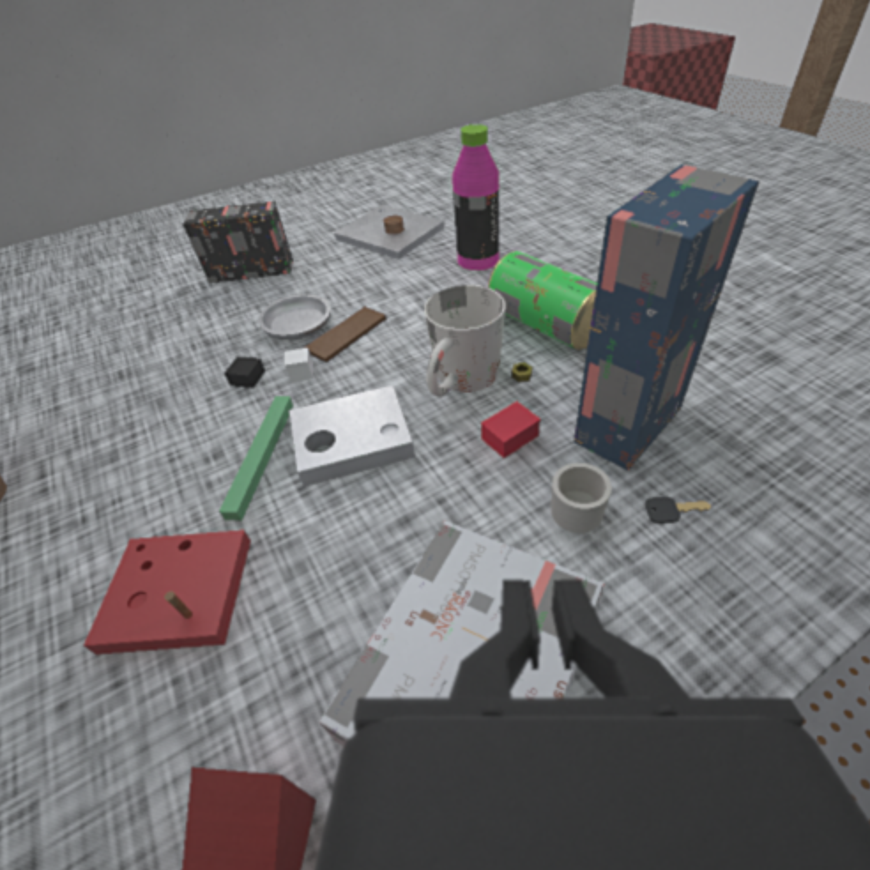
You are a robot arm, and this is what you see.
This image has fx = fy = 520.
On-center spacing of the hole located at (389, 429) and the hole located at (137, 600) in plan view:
22.3 cm
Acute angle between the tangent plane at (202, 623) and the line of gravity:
90 deg
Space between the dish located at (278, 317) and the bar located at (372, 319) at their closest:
0.9 cm
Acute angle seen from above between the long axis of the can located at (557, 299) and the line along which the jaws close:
46 deg
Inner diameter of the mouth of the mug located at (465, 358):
7.1 cm
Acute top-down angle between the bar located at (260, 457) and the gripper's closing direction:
85 deg
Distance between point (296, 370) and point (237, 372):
5.8 cm
